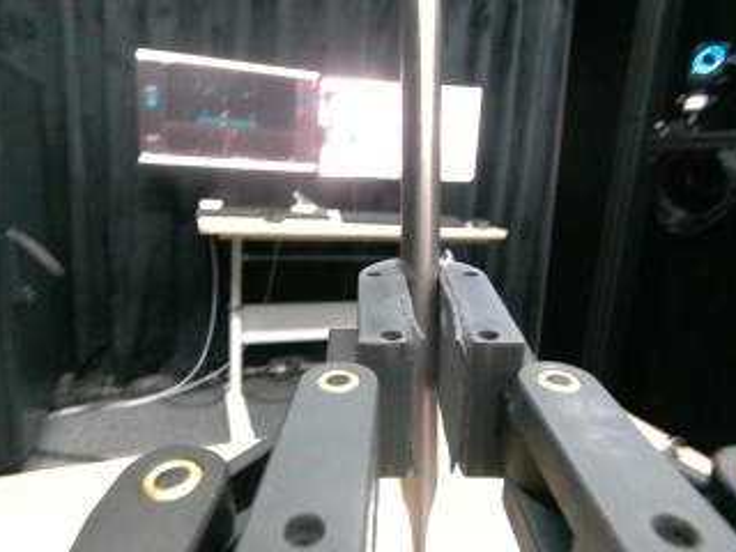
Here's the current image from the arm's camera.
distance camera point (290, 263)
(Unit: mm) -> 2039 mm
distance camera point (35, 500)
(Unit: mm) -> 428 mm
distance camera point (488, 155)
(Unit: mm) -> 2238 mm
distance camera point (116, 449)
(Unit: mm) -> 1538 mm
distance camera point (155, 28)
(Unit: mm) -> 1756 mm
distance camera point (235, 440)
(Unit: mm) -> 1605 mm
